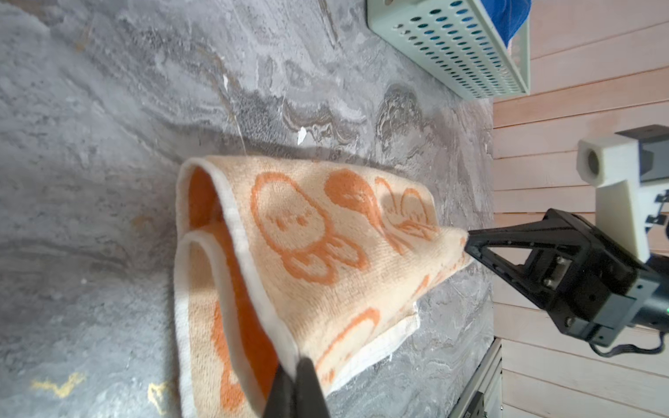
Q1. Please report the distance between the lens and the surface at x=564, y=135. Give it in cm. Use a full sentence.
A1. From where the picture was taken, the surface at x=564, y=135 is about 68.9 centimeters away.

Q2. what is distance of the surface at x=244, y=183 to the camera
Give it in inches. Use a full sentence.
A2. In camera coordinates, the surface at x=244, y=183 has a depth of 4.9 inches.

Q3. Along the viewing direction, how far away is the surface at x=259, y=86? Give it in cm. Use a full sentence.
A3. Seen from the camera, the surface at x=259, y=86 lies at a depth of 17.0 centimeters.

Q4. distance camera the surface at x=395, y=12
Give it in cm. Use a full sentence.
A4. From where the picture was taken, the surface at x=395, y=12 is about 24.7 centimeters away.

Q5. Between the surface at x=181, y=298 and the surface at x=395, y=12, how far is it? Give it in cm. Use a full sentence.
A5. A straight line from the surface at x=395, y=12 to the surface at x=181, y=298 would be 25.1 centimeters long.

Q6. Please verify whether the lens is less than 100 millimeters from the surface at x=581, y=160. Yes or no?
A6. no

